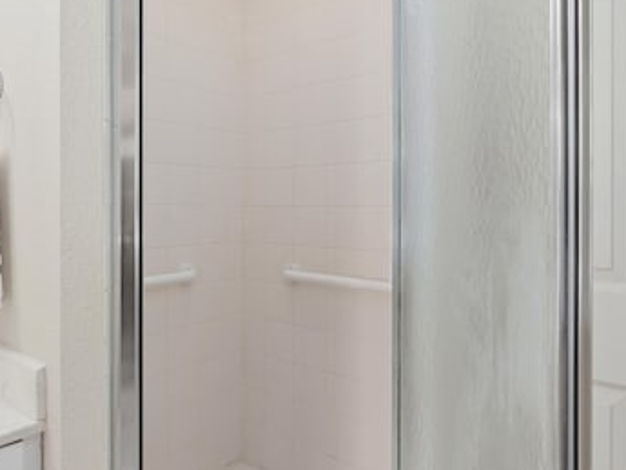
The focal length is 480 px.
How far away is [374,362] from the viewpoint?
1623 mm

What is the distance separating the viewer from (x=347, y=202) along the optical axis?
1654 mm

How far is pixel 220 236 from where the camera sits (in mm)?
1725

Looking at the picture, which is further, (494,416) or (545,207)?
(494,416)

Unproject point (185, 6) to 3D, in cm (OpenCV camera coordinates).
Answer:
(-42, -76, 154)

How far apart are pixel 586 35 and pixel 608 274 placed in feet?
2.51

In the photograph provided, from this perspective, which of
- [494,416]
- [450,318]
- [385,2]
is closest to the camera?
[494,416]

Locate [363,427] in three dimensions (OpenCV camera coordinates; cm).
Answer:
(16, 64, 167)

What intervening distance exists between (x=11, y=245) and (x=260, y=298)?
96cm

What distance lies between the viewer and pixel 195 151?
5.28 ft

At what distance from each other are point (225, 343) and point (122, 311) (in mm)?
836

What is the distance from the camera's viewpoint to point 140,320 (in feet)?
3.26

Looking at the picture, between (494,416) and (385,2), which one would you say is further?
(385,2)

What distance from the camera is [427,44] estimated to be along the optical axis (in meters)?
0.88

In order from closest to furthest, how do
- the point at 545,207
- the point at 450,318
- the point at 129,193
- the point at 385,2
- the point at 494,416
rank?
the point at 545,207
the point at 494,416
the point at 450,318
the point at 129,193
the point at 385,2

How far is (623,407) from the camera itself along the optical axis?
1.09m

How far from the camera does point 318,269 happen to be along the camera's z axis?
5.67 feet

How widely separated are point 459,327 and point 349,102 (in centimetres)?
104

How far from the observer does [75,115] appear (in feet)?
2.90

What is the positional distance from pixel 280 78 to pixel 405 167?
2.95 feet

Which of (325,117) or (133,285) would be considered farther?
(325,117)

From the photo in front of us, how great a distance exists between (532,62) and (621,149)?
642 millimetres

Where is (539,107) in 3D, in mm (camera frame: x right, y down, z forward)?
(225, -129, 511)
